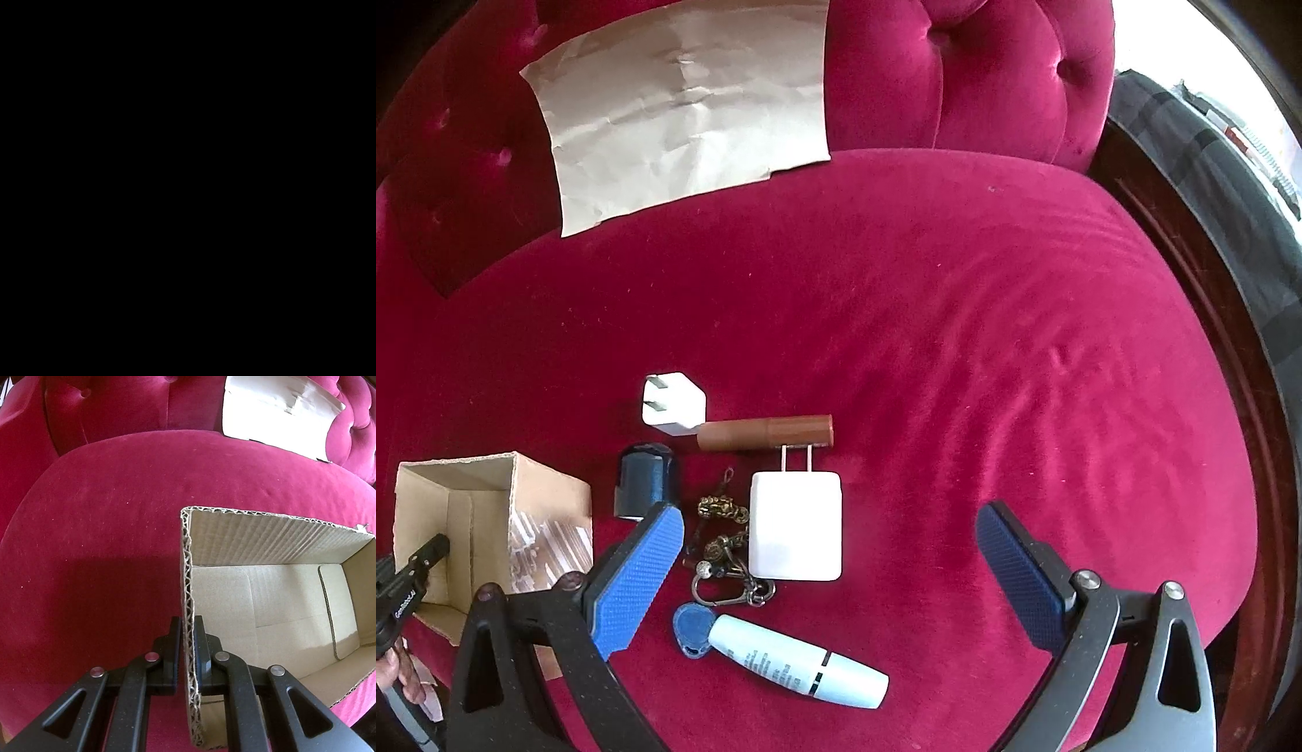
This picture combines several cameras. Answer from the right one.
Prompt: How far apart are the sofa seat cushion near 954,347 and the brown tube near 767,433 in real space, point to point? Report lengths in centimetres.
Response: Somewhere around 12.3 centimetres.

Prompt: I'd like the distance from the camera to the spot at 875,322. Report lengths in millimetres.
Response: The camera is 215 millimetres from the spot at 875,322.

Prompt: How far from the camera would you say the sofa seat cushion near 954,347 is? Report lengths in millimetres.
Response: About 207 millimetres.

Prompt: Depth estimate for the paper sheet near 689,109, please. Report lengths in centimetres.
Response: About 24.6 centimetres.

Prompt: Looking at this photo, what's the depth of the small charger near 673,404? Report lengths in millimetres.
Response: That's 170 millimetres.

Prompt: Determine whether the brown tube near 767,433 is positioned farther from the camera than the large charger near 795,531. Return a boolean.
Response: True

